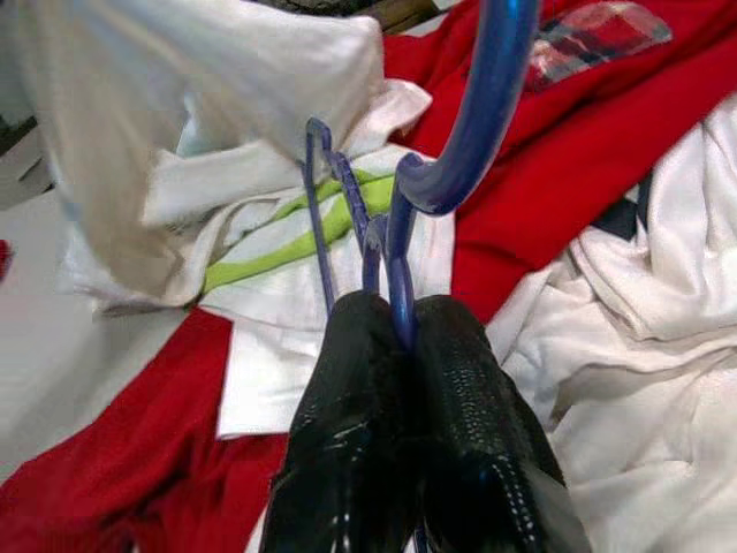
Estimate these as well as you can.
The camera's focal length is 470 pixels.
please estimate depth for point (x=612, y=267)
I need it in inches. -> It's roughly 8.1 inches from the lens.
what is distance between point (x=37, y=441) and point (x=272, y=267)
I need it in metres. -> Close to 0.239 metres.
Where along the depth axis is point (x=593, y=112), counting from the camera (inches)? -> Estimated at 10.0 inches.
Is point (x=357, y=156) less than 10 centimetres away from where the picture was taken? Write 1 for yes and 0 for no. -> 0
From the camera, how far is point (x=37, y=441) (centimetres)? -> Somewhere near 34.2 centimetres.
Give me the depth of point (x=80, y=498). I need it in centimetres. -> 23.8 centimetres from the camera.
